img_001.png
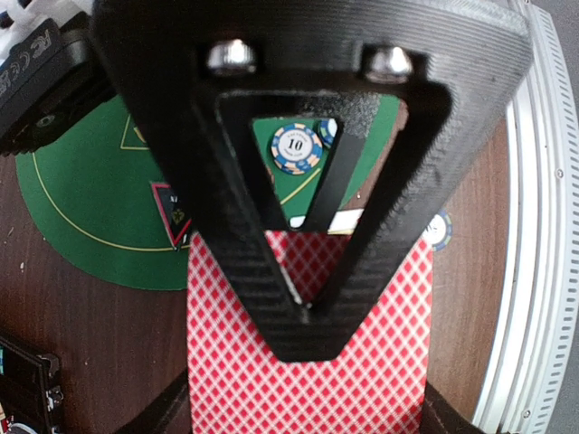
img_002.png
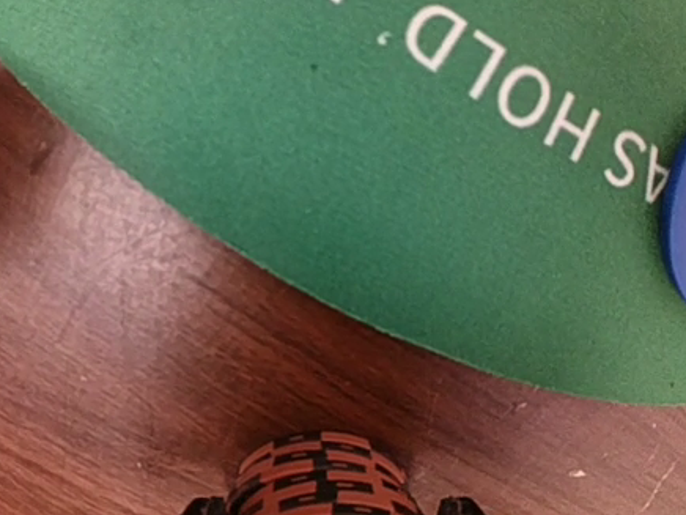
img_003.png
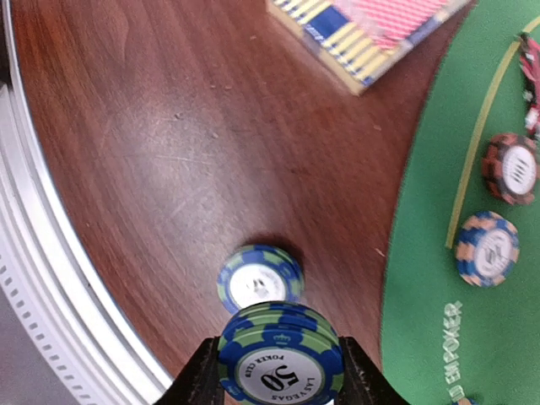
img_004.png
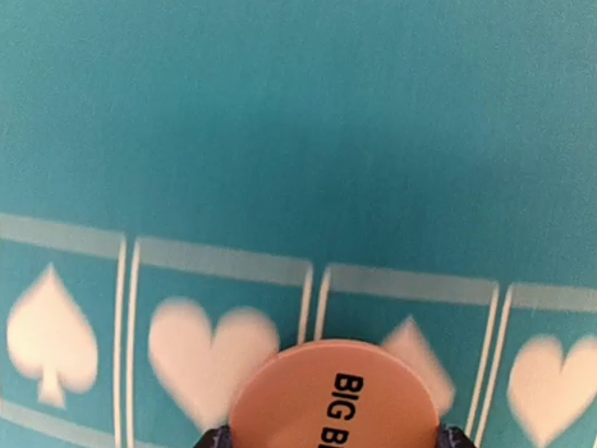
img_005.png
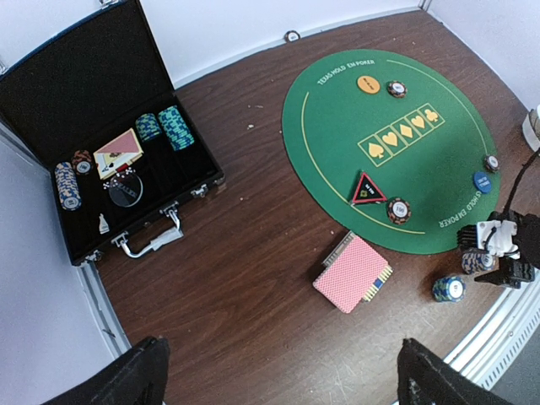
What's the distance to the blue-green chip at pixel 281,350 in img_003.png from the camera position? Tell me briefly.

Looks like 73 millimeters.

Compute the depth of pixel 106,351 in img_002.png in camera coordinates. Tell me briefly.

97 millimeters or so.

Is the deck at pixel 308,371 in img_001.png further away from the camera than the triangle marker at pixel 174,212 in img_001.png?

no

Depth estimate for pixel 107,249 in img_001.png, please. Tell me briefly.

255 millimeters or so.

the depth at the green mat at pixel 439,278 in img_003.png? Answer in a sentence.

The depth is 140 millimeters.

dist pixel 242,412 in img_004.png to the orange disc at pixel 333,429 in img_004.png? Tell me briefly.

roughly 21 millimeters

